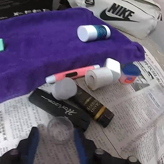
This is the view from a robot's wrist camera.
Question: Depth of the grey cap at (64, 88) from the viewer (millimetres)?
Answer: 125mm.

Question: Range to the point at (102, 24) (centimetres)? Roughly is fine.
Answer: Somewhere near 29cm.

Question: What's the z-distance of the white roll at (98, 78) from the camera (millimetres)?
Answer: Roughly 151mm.

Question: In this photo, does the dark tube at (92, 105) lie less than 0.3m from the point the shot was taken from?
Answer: yes

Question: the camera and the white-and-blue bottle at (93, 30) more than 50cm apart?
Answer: no

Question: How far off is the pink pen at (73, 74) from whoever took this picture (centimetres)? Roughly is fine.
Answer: That's 16cm.

